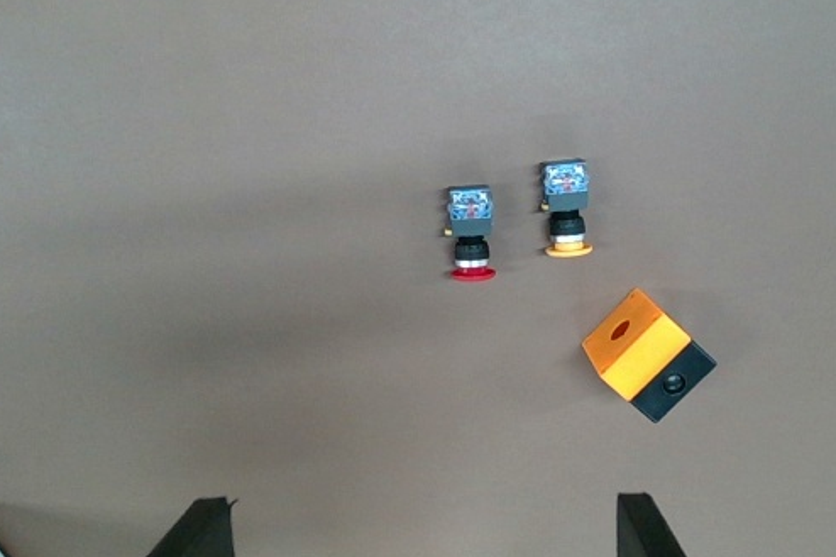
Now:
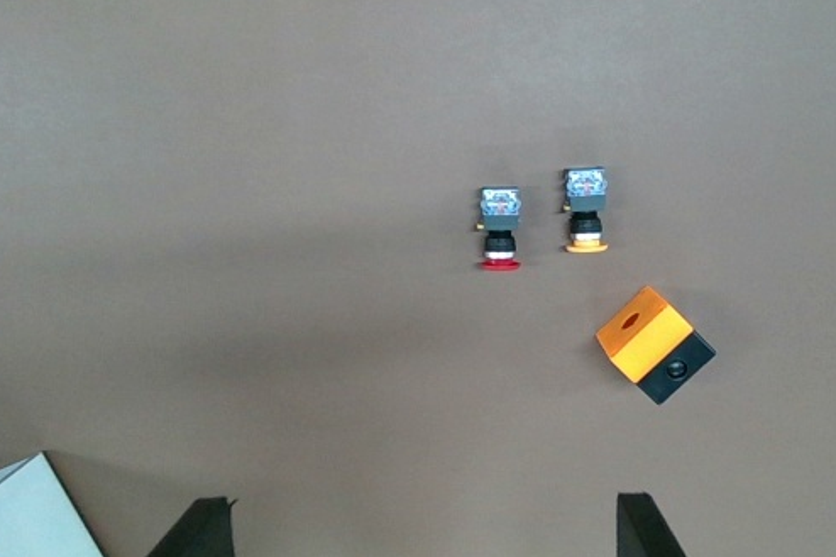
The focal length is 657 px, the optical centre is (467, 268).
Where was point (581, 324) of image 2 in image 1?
[565, 334]
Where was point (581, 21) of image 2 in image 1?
out of view
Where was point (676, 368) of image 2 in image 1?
[672, 382]
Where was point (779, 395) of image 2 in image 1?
[782, 399]
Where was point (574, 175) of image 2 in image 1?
[552, 170]
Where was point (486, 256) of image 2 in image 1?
[457, 265]
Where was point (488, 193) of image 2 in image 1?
[455, 195]
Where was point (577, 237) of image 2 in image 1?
[558, 240]
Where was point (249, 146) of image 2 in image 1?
[179, 151]
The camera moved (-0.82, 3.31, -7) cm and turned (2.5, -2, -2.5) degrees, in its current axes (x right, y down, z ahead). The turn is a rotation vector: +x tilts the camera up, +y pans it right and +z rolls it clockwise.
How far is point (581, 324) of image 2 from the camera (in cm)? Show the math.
Match in image 1: (565, 334)
Lens distortion: small
Without the rotation = (565, 334) rotated by (-2.5, 2, 2.5) degrees = (586, 368)
Disparity in y = 368 - 324 = 44 px
Pixels from centre = 368 - 268 = 100 px
Depth = (focal length * move down - pixels from centre * move ahead) / disparity = (657 * 3.31 - 100 * (-7)) / 44 = (2174.67 - (-700)) / 44 = 2874.67 / 44 = 65.3 cm
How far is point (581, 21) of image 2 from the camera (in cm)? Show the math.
Match in image 1: out of view, so can't triangulate
Depth: about 58.9 cm
